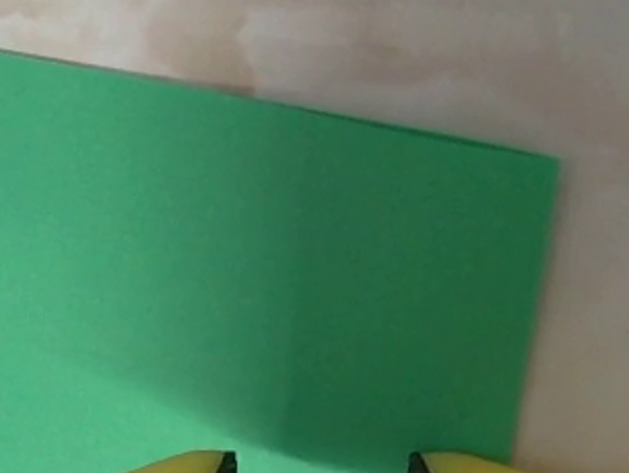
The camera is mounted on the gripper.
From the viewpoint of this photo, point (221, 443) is one hundred five millimetres away.
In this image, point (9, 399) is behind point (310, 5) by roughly thirty-eight millimetres.
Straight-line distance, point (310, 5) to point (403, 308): thirty-three millimetres.
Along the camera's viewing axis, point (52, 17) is ninety-seven millimetres out.
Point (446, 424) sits ninety millimetres from the camera.
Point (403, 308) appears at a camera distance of eighty-eight millimetres.
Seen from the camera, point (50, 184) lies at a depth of one hundred four millimetres.
